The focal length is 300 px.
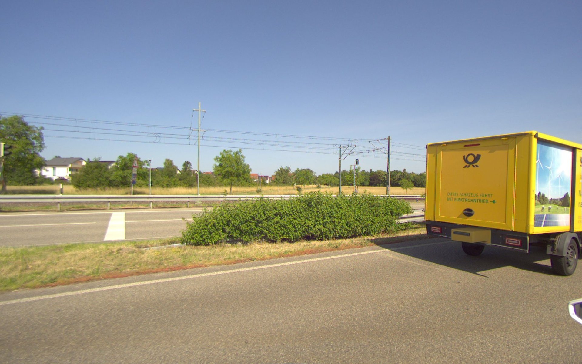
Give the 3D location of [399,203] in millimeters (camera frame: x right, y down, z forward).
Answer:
(1845, 315, 5160)

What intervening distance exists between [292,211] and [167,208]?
1000 cm

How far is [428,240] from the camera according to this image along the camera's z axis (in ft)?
15.4

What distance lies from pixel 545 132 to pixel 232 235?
6.61m

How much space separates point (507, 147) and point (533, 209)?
1.21 meters

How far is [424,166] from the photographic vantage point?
4.78 metres

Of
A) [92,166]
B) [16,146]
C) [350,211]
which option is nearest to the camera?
[350,211]

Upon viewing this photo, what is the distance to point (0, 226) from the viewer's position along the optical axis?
31.3 ft

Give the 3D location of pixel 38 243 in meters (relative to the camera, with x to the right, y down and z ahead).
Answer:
(-6.18, 1.38, 7.24)

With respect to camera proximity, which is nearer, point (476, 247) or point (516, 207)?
point (476, 247)

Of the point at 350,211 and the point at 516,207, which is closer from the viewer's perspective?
the point at 516,207

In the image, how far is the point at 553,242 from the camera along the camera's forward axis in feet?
18.9

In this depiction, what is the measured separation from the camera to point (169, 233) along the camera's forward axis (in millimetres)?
9005

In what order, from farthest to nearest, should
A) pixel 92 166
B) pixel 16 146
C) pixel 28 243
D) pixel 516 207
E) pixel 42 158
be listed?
1. pixel 92 166
2. pixel 42 158
3. pixel 16 146
4. pixel 28 243
5. pixel 516 207

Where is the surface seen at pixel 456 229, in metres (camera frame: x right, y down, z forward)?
(2.40, 0.64, 4.37)

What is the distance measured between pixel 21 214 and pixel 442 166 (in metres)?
16.0

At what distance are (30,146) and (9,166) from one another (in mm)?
3426

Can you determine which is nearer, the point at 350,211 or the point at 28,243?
the point at 28,243

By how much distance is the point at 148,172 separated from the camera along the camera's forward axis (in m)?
38.3

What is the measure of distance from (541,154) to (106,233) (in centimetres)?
1040

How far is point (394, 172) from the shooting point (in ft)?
17.4

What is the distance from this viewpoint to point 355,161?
45.1 metres

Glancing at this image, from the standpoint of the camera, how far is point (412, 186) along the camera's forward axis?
498 centimetres
